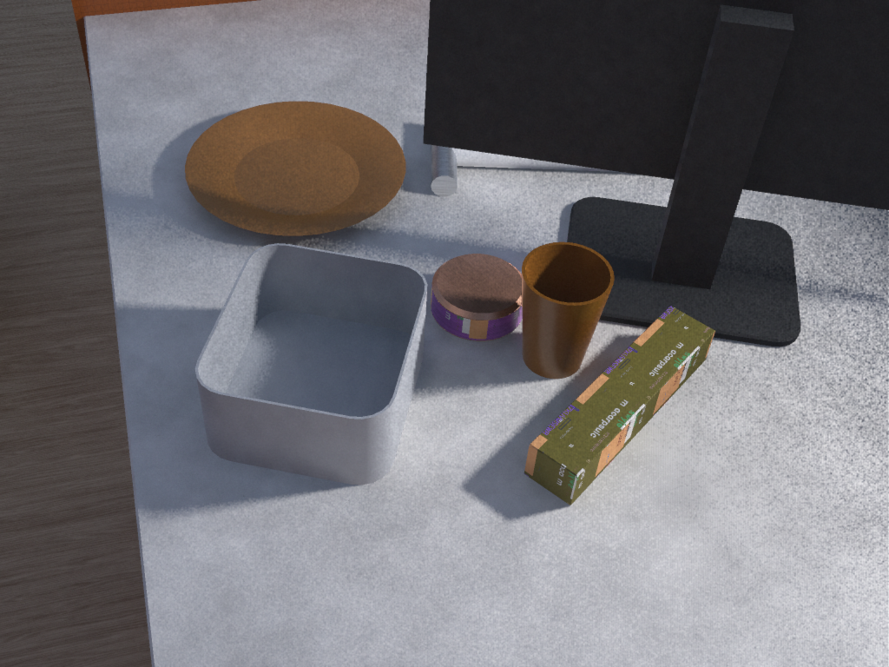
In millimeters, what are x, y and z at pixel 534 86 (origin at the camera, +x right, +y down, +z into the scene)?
(76, -209, 904)

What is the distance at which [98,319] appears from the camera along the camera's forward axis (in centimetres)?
219.5

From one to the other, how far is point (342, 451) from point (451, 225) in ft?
1.08

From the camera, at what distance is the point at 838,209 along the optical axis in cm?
110.7

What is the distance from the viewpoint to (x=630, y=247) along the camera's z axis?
103.2cm

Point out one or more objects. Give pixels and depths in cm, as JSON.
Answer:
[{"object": "monitor", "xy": [681, 122], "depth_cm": 90.6}, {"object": "plate", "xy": [295, 168], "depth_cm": 109.9}]

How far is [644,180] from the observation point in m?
1.12

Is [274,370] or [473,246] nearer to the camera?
[274,370]

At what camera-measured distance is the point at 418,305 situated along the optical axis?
2.988ft

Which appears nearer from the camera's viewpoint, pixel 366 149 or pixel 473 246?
pixel 473 246

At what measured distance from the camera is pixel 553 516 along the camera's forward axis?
0.82 metres

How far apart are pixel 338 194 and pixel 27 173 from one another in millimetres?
1695

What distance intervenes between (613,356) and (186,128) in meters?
0.53

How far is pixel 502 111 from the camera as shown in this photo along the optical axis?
3.040ft

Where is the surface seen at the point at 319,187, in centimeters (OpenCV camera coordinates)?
(-12.6, -14.8, 108.0)

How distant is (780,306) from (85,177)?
6.362 ft

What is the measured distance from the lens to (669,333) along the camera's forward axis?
0.91m
